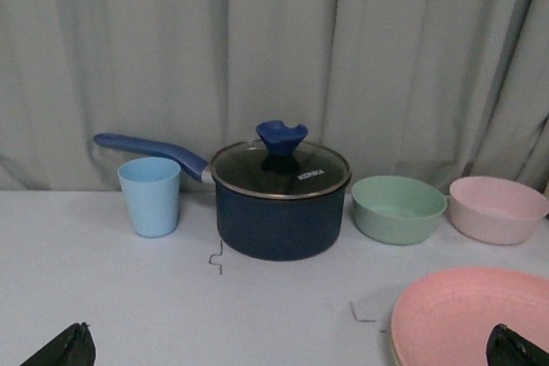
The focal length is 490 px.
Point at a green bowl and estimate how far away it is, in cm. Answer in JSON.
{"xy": [401, 222], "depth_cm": 58.2}
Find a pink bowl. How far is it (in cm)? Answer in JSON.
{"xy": [509, 206], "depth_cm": 64.9}
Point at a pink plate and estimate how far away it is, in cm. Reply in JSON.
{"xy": [447, 313], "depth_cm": 48.0}
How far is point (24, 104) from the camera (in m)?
0.631
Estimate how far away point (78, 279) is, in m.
0.547
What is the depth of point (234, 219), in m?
0.567
